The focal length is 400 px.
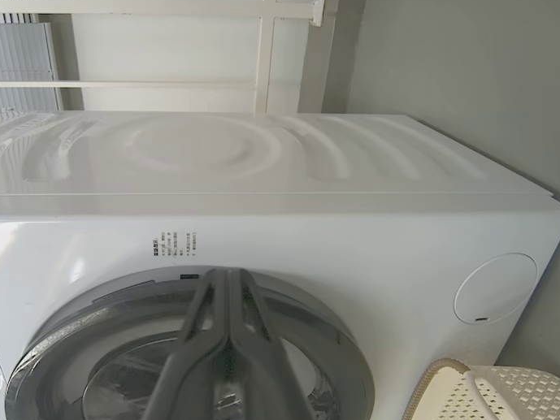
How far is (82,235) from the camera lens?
1.189 ft

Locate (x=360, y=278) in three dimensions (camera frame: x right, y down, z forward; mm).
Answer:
(88, 76, 459)

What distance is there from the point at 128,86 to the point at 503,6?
0.887m

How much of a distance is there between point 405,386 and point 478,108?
0.425 meters

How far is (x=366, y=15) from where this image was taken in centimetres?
97.8

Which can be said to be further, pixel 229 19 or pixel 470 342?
pixel 229 19

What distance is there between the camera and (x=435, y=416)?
61.4 centimetres

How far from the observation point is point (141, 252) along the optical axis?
0.384m

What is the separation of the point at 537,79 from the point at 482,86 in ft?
0.330

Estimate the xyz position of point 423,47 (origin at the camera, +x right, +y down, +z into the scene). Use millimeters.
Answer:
(260, -297, 771)

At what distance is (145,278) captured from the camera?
0.393m

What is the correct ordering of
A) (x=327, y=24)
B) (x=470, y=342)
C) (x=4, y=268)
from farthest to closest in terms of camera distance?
1. (x=327, y=24)
2. (x=470, y=342)
3. (x=4, y=268)

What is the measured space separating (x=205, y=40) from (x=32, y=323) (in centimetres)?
88.9

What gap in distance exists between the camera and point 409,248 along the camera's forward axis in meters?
0.447

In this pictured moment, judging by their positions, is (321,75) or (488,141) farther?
(321,75)

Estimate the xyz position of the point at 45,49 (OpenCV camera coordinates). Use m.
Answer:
(-0.637, -0.442, 1.001)

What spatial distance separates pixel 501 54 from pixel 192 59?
759 millimetres

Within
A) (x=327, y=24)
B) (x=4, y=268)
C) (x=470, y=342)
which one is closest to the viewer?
(x=4, y=268)

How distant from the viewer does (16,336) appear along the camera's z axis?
1.324 feet

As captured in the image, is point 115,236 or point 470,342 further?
point 470,342

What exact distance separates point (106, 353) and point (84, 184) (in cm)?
20.3

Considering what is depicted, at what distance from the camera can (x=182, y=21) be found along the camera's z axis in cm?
102.7

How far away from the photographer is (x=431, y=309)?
1.691 feet
